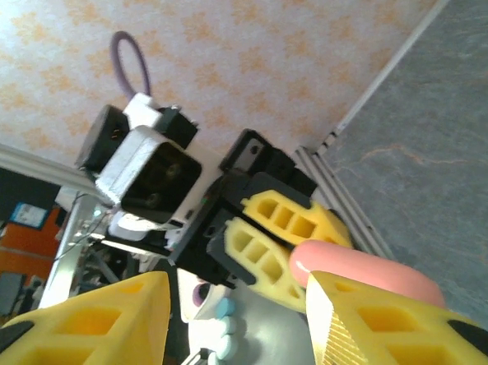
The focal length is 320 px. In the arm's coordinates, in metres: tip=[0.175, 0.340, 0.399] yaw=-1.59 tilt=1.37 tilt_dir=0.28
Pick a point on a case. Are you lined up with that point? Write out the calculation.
Case: pixel (365, 273)
Going straight down, the gripper lands: right of the image
Error right in the image ≈ 0.011 m (measured parallel to the ground, though from here the point appears left of the landing spot)
Error up in the image ≈ 0.012 m
Image right, in the arm's axes = (cos(yaw), sin(yaw)) = (cos(-1.59), sin(-1.59)) = (-0.019, -1.000)
Image up, in the arm's axes = (-sin(yaw), cos(yaw)) = (1.000, -0.019)
Move = error right · image right + error up · image up = 0.011 · (-0.019, -1.000) + 0.012 · (1.000, -0.019) = (0.012, -0.011) m
Goal = tip + move = (0.175, 0.340) + (0.012, -0.011) = (0.187, 0.329) m
Length of the move = √(0.012² + (-0.011)²) = 0.016 m
Lined up (within 0.02 m)? 0.016 < 0.02, so yes
